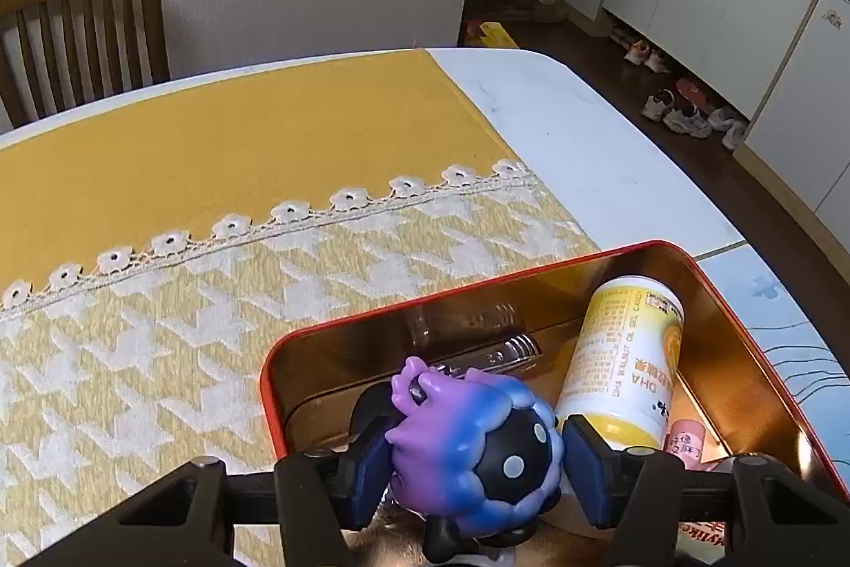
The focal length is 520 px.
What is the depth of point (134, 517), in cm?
6.8
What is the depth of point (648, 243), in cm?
21.2
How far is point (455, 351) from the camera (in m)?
0.218
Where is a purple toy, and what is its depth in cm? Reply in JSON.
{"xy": [478, 449], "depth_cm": 12.2}
